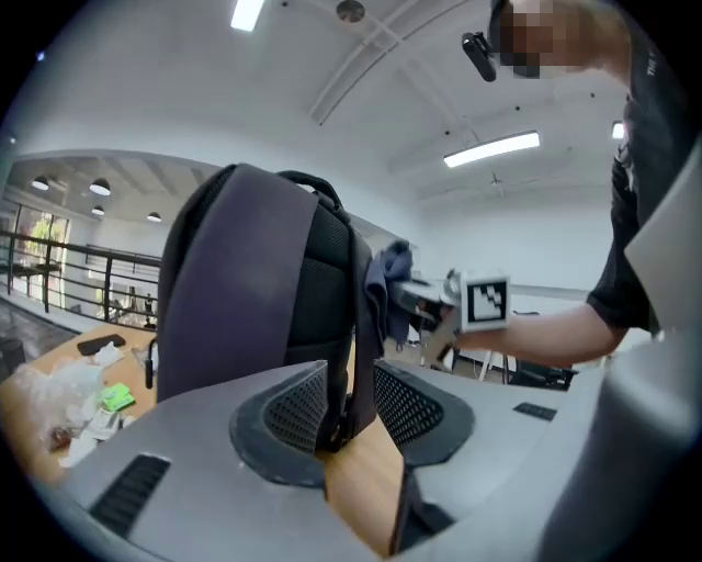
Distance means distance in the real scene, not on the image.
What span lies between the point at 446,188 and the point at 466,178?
45.4 cm

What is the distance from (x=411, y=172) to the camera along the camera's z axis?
2.613 m

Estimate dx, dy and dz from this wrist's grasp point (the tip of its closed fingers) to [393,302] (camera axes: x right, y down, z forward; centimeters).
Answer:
(5.4, -2.1, 13.6)

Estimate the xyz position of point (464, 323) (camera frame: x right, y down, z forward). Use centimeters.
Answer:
(13.9, 5.3, 18.0)

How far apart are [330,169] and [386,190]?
1151 millimetres

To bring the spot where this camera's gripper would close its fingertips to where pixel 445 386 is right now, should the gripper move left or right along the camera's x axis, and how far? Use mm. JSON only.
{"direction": "right", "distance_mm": 38}

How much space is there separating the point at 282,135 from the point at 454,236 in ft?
11.378

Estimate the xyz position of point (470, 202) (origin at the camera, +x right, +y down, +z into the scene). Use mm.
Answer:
(2408, -1607, 2800)

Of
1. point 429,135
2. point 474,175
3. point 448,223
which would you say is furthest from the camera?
point 448,223

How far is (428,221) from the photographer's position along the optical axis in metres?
3.510

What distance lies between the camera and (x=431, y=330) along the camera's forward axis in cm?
23.2

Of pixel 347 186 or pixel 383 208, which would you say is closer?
pixel 347 186

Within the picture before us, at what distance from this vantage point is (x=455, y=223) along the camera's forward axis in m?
3.028

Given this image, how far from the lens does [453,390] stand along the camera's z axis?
0.062m

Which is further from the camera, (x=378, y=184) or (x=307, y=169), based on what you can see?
(x=378, y=184)

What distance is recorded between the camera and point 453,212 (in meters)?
3.065

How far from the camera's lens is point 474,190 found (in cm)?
255.1

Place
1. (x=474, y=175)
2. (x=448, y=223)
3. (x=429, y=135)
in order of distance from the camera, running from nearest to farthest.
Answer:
(x=429, y=135)
(x=474, y=175)
(x=448, y=223)

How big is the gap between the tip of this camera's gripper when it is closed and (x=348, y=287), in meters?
0.102

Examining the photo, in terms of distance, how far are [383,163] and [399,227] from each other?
4.206 ft

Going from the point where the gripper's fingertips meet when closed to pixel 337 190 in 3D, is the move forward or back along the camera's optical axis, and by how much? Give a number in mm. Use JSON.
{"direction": "forward", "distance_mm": 2167}

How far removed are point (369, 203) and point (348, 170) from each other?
0.633 m

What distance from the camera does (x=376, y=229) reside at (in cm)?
293.4

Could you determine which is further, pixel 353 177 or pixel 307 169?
pixel 353 177

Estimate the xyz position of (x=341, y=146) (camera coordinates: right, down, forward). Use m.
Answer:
(-0.169, -2.122, 2.198)

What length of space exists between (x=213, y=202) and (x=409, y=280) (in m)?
0.252

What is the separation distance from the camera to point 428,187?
9.917 feet
